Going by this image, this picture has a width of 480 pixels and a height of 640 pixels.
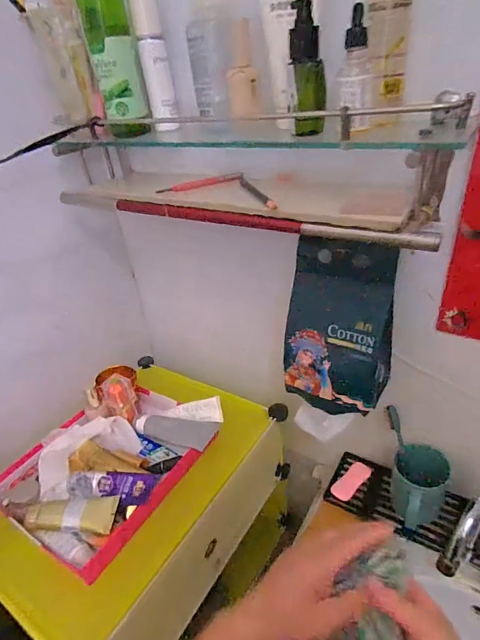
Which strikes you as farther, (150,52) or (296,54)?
(150,52)

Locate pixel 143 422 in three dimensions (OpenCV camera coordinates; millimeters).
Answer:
(-168, 179, 687)

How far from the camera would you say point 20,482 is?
0.606 m

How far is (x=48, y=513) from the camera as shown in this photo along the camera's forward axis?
558mm

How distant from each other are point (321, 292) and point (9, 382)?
0.567 metres

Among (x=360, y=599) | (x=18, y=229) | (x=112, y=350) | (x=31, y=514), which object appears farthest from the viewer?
(x=112, y=350)

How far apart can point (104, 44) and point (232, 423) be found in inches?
23.40

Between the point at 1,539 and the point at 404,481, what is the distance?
1.919 ft

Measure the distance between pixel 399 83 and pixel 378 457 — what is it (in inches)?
23.91

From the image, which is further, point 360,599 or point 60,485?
point 60,485

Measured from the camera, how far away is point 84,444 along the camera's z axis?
25.80 inches

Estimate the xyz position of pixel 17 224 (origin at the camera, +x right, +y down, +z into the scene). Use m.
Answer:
(-0.366, -0.156, 0.657)

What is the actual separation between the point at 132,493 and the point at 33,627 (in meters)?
0.178

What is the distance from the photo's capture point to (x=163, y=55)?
0.536 meters

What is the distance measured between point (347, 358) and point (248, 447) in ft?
0.937

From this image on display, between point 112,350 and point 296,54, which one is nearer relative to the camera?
point 296,54

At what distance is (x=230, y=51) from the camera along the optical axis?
0.462m

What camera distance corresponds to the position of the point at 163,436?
2.225 ft

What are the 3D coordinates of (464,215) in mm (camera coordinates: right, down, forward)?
(260, -120, 447)

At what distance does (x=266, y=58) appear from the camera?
0.452 metres

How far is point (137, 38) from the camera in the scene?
51.4 cm

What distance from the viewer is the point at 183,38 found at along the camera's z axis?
1.743ft

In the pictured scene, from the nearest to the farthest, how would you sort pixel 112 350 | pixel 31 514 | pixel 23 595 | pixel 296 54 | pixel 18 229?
1. pixel 296 54
2. pixel 23 595
3. pixel 31 514
4. pixel 18 229
5. pixel 112 350
